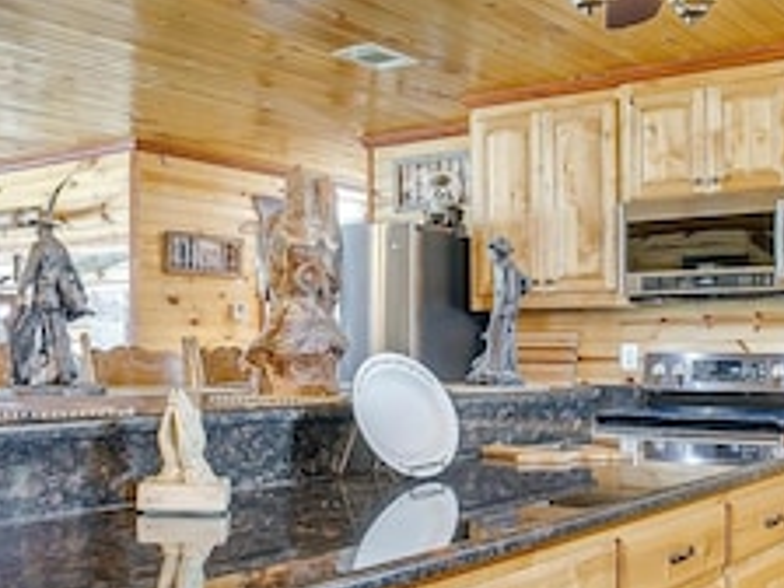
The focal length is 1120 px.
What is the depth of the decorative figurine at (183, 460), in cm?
181.5
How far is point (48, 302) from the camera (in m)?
2.324
